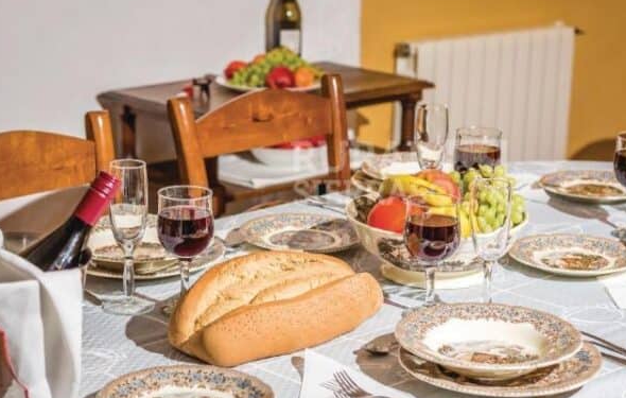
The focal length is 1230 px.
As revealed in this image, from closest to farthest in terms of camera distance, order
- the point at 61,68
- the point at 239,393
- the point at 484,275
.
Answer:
the point at 239,393, the point at 484,275, the point at 61,68

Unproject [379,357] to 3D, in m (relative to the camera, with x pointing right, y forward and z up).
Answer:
(0.08, 1.46, -0.19)

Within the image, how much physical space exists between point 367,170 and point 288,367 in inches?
31.4

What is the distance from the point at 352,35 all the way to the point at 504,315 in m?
2.29

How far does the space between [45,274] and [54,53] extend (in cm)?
192

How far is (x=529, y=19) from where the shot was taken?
4395 millimetres

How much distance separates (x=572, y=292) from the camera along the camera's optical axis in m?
1.68

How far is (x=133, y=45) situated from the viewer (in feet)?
10.5

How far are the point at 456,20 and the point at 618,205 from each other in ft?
6.83

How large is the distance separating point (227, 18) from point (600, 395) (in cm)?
219

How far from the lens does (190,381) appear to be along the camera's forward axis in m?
1.35

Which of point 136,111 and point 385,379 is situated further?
point 136,111

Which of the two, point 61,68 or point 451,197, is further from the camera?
point 61,68

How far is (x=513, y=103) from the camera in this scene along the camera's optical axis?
14.0 feet

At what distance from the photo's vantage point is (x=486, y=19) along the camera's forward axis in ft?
13.9

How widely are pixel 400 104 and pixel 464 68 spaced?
39 centimetres

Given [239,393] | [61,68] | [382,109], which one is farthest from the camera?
[382,109]

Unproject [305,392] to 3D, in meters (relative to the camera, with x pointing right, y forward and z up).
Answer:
(-0.01, 1.35, -0.21)

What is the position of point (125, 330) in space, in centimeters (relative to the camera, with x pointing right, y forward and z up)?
(-23, 154, -16)

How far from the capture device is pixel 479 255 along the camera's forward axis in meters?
1.56

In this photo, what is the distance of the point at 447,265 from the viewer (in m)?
1.72

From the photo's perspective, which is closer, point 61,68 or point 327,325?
point 327,325

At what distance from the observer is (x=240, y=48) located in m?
3.41
